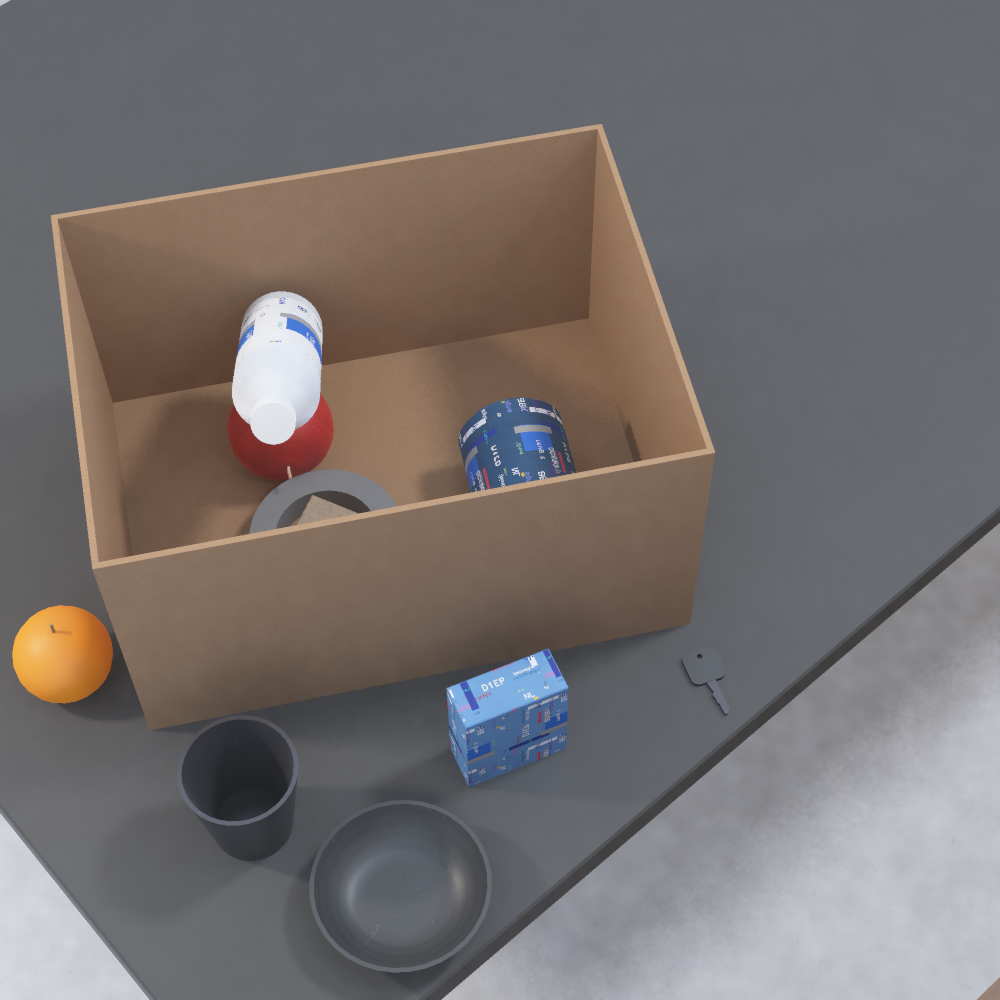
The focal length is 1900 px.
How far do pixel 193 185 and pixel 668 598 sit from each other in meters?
0.59

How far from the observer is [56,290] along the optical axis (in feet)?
5.21

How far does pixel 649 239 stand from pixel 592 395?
17.5 centimetres

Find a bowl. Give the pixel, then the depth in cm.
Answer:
[400, 886], 128.9 cm

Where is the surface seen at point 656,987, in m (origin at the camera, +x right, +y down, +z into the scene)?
(0.170, 0.529, 2.063)

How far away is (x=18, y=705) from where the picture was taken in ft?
4.50

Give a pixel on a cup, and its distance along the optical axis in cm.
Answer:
(241, 784), 132.5 cm

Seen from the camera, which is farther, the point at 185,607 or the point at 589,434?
the point at 589,434

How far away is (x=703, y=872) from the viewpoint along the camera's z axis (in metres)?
2.14

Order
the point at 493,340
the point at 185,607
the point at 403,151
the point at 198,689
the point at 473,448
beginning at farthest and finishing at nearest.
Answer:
the point at 403,151 > the point at 493,340 > the point at 473,448 > the point at 198,689 > the point at 185,607

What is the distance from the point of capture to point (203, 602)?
1.24m

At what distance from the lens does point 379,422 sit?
1.51 metres

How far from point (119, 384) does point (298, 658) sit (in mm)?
314

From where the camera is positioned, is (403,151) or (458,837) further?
(403,151)

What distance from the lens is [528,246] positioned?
1473 millimetres

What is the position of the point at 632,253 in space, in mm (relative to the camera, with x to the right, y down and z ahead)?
(93, -174, 1341)

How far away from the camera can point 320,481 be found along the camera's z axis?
4.745 ft

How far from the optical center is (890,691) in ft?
7.42

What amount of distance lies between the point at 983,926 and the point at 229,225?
1.22 m
